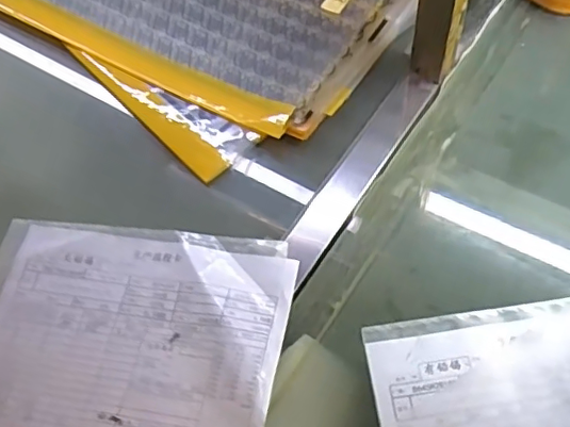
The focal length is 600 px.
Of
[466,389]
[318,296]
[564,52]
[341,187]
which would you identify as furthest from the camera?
[564,52]

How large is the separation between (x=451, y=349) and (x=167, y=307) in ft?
0.653

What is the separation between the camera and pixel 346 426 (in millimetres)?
379

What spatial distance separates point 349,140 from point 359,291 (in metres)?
0.134

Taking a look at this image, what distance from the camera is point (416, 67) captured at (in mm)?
515

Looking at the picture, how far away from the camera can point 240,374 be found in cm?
39.1

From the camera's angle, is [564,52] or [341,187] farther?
[564,52]

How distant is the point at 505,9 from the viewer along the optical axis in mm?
567

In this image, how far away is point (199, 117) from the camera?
20.24 inches

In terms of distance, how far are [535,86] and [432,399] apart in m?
0.293

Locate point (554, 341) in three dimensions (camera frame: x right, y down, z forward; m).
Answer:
(0.179, 0.086, 0.380)

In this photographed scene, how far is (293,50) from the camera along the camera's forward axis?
21.40 inches

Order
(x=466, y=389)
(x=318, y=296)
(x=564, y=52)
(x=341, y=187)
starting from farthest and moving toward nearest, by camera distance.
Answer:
1. (x=564, y=52)
2. (x=341, y=187)
3. (x=318, y=296)
4. (x=466, y=389)

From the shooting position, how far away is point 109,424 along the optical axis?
15.18 inches

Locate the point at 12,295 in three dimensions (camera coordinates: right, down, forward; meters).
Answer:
(-0.197, 0.062, 0.440)

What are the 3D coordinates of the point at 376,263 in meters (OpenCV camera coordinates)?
(0.069, 0.039, 0.442)

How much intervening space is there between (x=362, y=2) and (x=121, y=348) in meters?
0.370

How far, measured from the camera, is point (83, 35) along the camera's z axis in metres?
0.590

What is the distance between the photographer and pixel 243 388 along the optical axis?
38.4cm

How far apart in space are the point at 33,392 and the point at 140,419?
3.00 inches

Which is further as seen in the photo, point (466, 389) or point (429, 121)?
point (429, 121)

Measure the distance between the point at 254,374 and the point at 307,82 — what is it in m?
0.256

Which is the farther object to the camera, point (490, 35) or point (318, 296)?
point (490, 35)
